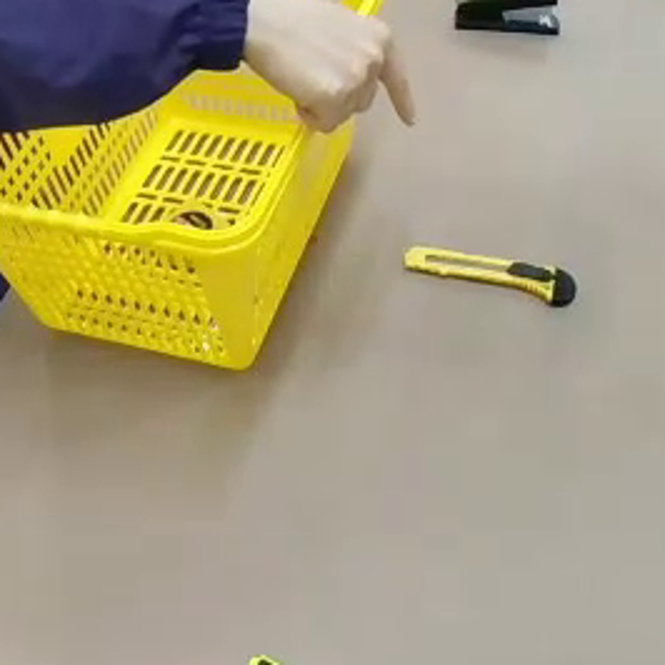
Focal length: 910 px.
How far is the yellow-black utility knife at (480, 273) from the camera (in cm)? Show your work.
Physical size ~ 14.4 cm
Endpoints: (403, 260), (573, 290)
Apparent size = sqrt((573 - 403)**2 + (290 - 260)**2) = 173 px
Distance = focal length * physical size / apparent size = 910 * 14.4 / 173 = 75.7 cm
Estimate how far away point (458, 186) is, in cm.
81.3
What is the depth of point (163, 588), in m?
0.604
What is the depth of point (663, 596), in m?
0.601
